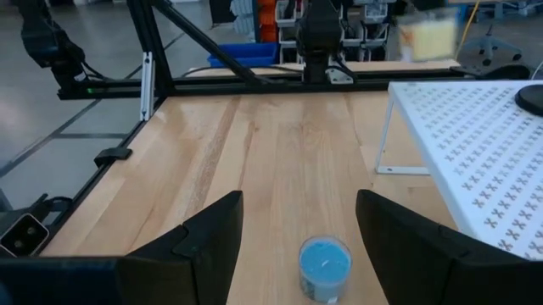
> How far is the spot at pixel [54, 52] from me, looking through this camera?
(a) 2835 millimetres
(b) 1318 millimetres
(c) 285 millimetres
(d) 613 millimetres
d
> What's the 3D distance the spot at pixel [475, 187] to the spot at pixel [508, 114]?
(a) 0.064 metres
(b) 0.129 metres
b
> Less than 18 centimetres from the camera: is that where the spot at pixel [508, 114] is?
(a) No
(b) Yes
a
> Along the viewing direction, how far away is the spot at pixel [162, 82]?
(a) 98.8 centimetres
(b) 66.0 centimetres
b
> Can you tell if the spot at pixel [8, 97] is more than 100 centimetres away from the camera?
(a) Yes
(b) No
a
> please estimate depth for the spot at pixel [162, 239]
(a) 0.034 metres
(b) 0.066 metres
b
